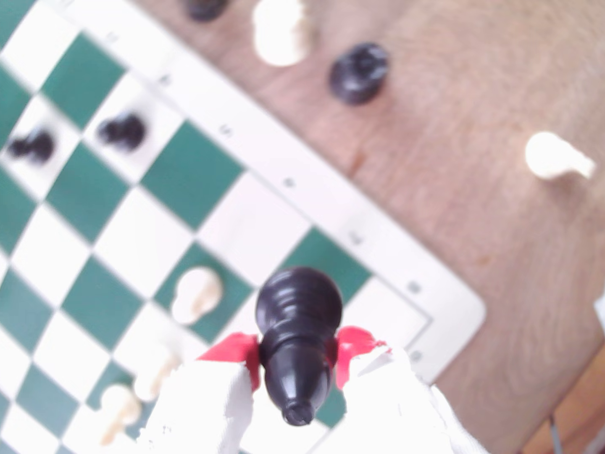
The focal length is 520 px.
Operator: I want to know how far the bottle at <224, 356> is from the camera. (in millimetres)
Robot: not in this picture
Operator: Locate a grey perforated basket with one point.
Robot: not in view
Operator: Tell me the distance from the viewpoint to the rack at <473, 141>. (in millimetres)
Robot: not found
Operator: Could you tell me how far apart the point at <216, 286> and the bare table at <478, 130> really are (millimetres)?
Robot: 137
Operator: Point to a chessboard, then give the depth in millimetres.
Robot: <259, 218>, 227 mm
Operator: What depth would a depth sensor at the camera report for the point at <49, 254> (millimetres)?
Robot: 230
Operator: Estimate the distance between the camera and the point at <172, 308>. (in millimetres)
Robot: 232
